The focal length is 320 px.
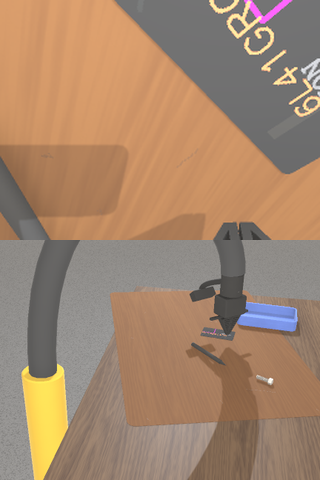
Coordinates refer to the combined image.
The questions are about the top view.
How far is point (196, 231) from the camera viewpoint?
0.141 meters

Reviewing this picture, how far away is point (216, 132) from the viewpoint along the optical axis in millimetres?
110

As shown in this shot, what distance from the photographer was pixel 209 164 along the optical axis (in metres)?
0.118

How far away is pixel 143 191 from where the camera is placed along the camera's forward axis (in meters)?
0.128

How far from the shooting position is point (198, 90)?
102mm

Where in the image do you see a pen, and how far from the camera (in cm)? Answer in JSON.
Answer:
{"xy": [10, 201], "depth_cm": 12.4}

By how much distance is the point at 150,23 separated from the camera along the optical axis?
92 millimetres

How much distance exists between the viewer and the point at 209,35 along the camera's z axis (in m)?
0.092

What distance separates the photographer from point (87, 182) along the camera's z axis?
128 millimetres

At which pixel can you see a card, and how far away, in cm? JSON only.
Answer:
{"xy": [276, 11], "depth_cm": 8.6}
